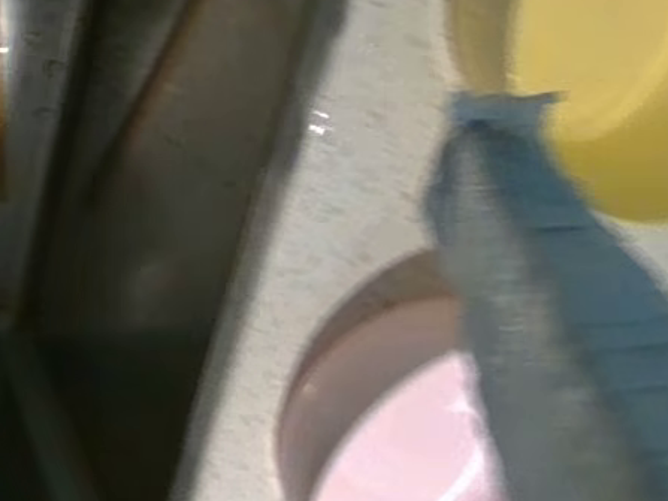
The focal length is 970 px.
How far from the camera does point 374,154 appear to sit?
11.84 inches

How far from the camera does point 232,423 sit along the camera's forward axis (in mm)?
318

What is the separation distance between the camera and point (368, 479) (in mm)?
343

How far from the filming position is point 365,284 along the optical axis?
316 mm

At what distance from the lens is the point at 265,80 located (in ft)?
0.996

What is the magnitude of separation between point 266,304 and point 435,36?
0.311 ft

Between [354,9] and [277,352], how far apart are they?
109mm

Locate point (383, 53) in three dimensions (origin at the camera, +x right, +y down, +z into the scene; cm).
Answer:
(1.3, -5.8, 28.9)

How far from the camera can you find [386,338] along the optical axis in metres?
0.311

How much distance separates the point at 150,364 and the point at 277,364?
6.6 centimetres

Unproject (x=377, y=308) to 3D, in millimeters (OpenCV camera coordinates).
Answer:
(12, 18, 321)

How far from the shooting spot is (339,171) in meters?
0.298

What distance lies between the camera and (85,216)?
43.5 cm

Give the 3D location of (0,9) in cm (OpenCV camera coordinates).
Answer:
(-15.6, -11.4, 42.9)

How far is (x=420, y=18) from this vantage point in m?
0.289
